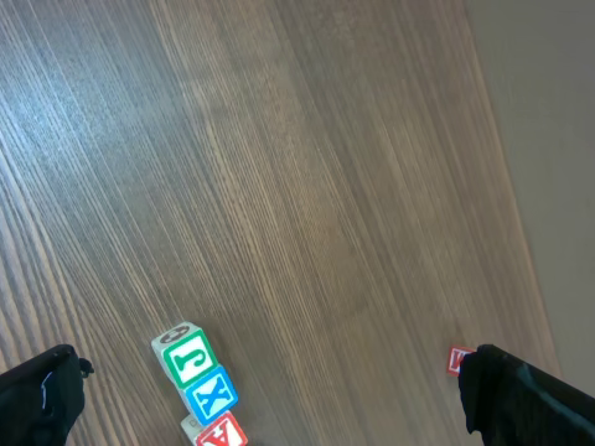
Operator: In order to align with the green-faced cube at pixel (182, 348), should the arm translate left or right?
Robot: left
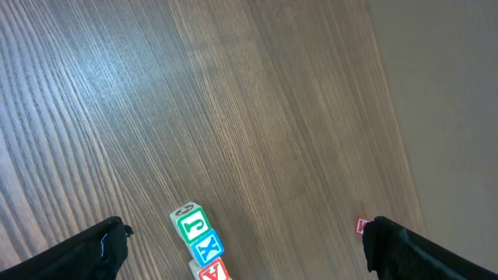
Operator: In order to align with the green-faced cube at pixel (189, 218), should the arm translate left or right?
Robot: left
